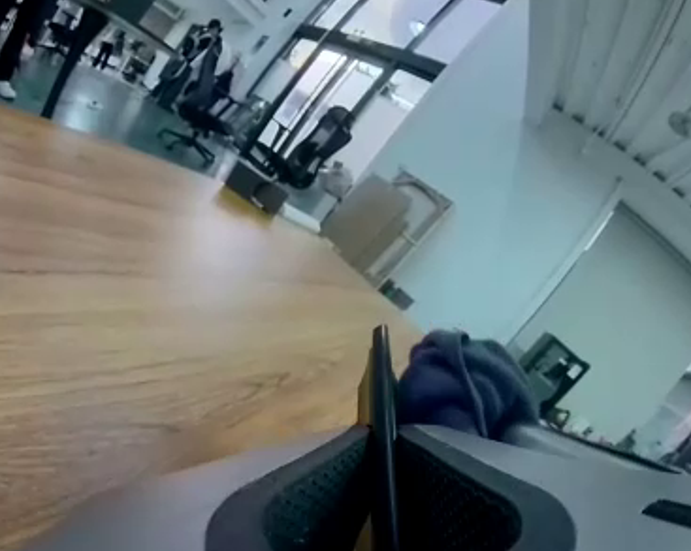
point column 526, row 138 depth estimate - 2.4 metres.
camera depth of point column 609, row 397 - 2.0 metres.
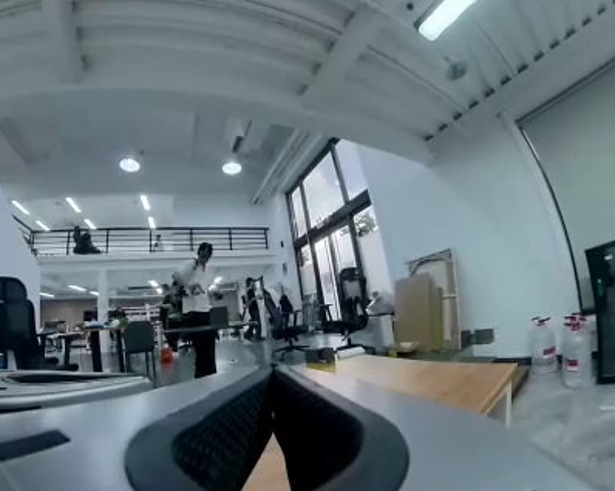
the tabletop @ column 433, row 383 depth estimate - 0.7 metres.
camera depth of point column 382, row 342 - 2.9 metres.
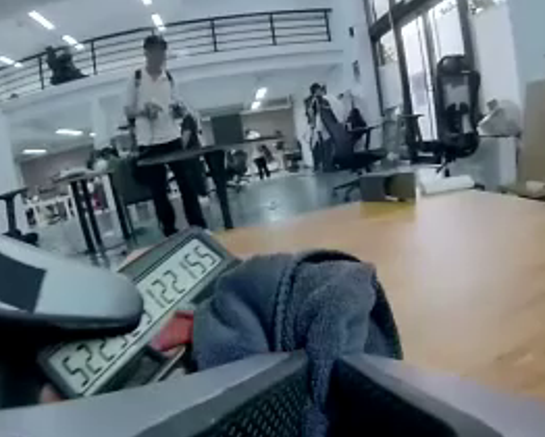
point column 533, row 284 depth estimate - 0.3 metres.
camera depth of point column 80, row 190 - 3.2 metres.
